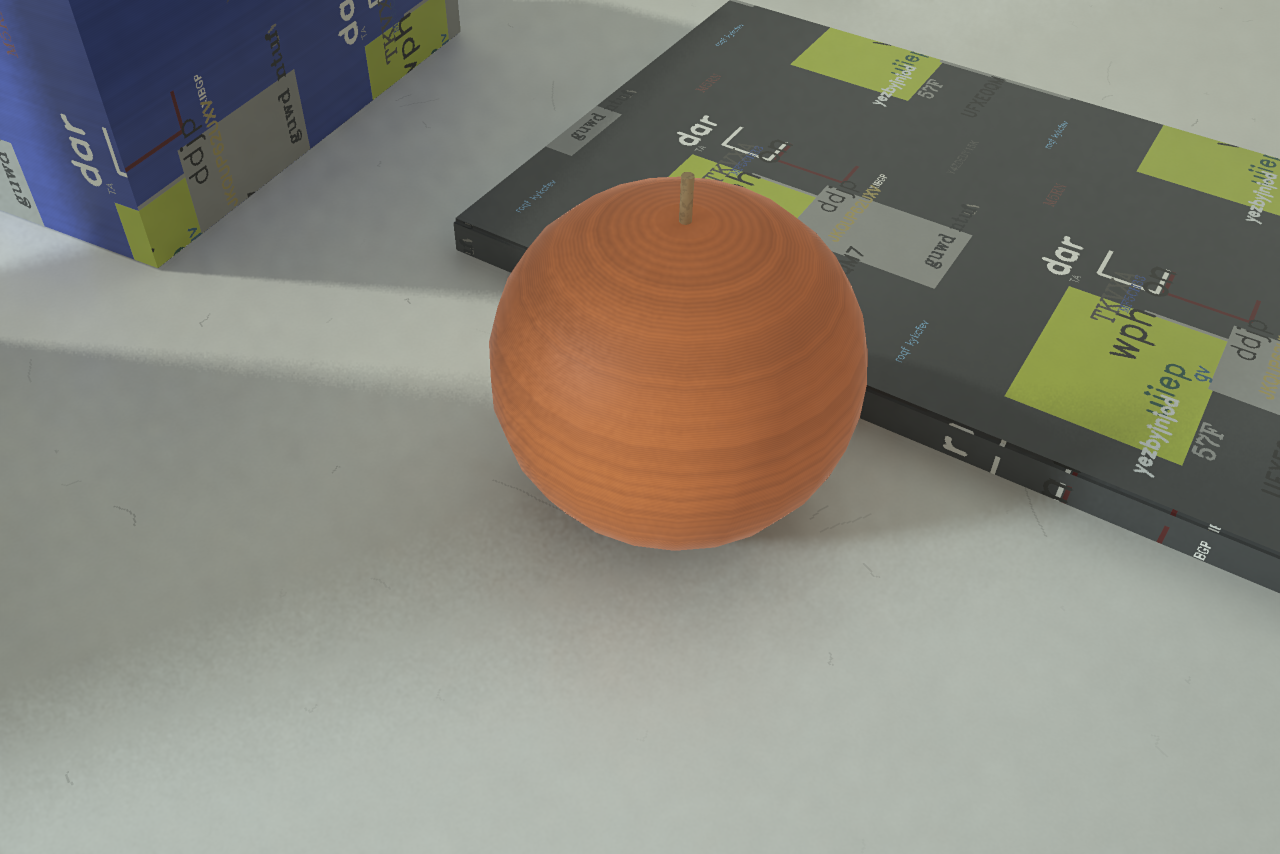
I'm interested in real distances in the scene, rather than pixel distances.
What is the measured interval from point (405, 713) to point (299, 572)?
0.044 m

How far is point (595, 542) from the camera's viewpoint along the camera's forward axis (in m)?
0.268

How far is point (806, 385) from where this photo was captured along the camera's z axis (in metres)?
0.224

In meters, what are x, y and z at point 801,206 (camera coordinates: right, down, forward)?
(0.046, -0.063, 0.343)

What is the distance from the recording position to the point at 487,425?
293 mm

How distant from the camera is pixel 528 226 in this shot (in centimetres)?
33.3

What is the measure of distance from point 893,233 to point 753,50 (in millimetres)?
108

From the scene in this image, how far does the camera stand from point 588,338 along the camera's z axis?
22.1cm

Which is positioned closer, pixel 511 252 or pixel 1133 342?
pixel 1133 342

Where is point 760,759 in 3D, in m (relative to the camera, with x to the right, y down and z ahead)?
(0.023, 0.064, 0.231)

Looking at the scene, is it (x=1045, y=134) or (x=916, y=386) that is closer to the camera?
(x=916, y=386)

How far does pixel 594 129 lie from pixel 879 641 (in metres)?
0.192

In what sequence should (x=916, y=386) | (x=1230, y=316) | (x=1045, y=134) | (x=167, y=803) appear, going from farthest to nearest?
1. (x=1045, y=134)
2. (x=1230, y=316)
3. (x=916, y=386)
4. (x=167, y=803)

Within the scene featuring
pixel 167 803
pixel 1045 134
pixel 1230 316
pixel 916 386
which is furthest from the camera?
pixel 1045 134

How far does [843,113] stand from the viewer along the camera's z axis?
0.379 metres

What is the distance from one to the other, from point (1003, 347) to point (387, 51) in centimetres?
22.4

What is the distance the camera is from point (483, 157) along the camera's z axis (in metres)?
0.376

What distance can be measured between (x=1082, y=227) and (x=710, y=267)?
0.535ft

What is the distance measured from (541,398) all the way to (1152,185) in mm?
222

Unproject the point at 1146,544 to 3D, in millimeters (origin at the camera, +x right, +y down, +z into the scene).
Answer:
(114, 26, 271)

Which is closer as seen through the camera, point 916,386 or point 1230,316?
point 916,386

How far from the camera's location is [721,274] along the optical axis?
22.1cm

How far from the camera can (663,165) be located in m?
0.356
